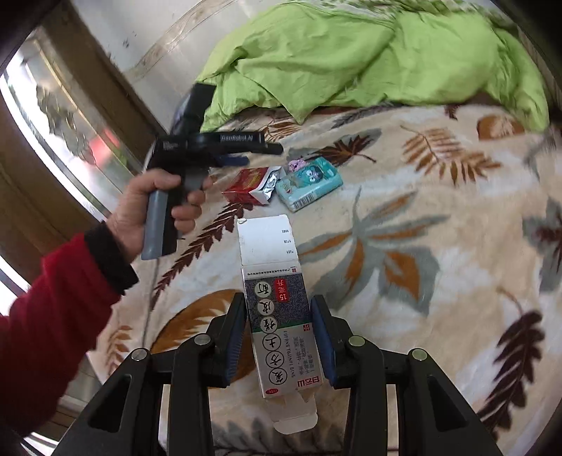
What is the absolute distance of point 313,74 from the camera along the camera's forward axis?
344mm

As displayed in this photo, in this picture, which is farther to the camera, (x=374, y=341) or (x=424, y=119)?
(x=424, y=119)

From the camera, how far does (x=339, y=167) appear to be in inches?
11.01

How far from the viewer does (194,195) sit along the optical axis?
23.2cm

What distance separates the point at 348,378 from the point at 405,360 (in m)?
0.025

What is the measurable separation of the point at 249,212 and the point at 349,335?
0.795 ft

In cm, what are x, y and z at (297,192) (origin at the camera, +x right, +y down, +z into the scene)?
(2.5, -6.1, 25.7)

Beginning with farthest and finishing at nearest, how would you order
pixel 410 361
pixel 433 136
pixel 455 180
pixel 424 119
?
1. pixel 424 119
2. pixel 433 136
3. pixel 455 180
4. pixel 410 361

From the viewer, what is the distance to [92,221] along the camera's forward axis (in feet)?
2.204

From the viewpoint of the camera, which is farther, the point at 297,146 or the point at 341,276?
the point at 297,146

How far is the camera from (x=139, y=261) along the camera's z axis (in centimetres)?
35.7

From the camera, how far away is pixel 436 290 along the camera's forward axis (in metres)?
0.137

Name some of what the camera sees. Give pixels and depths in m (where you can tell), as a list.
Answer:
- leaf-print blanket [438,196]: 0.183 m
- glazed door [52,116]
- green quilt [369,59]

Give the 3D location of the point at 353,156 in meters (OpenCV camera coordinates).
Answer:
(0.111, -0.126, 0.283)

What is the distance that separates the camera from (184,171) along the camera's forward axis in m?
0.219

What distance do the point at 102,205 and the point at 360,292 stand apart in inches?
40.87

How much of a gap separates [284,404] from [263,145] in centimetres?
24.7

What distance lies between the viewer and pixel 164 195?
8.25 inches
